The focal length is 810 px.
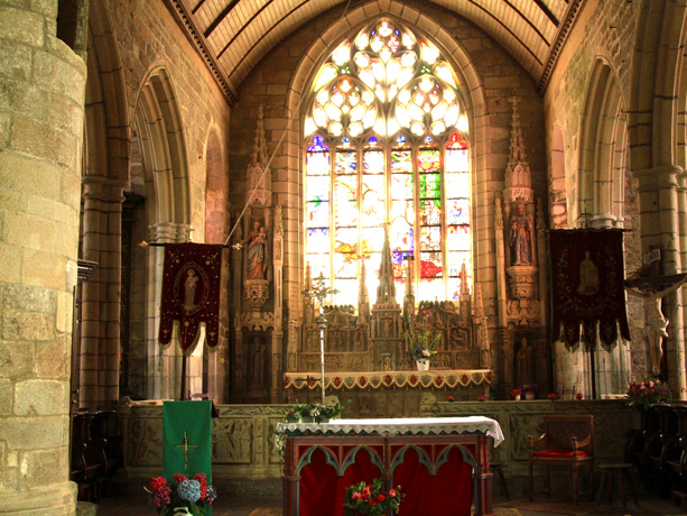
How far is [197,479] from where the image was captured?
6012mm

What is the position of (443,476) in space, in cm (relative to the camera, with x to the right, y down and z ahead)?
(88, 192, 709)

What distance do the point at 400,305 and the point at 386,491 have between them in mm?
7893

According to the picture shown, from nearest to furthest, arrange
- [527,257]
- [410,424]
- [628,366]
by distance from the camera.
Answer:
[410,424] → [628,366] → [527,257]

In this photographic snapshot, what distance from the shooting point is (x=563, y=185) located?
46.5 ft

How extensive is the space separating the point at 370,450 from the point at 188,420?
5.79ft

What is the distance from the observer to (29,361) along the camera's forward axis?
506 centimetres

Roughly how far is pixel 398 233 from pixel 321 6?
15.0ft

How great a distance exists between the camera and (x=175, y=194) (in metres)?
12.4

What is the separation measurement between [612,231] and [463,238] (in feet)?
18.5

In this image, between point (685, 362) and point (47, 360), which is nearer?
point (47, 360)

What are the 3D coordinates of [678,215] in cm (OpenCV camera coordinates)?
(413, -52, 987)

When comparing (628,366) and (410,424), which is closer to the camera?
(410,424)

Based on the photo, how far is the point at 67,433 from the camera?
212 inches

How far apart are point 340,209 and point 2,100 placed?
10724 mm

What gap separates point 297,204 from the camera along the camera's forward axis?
15.1 metres

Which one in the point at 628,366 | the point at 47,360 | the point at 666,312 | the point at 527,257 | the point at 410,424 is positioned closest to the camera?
the point at 47,360

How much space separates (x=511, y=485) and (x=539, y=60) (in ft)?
26.9

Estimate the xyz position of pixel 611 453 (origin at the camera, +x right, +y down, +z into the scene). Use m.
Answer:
(2.99, 2.18, 8.96)

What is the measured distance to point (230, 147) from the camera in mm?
15243

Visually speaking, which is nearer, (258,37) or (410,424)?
(410,424)

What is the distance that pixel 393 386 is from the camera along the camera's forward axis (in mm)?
12143

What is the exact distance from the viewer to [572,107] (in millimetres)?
12685
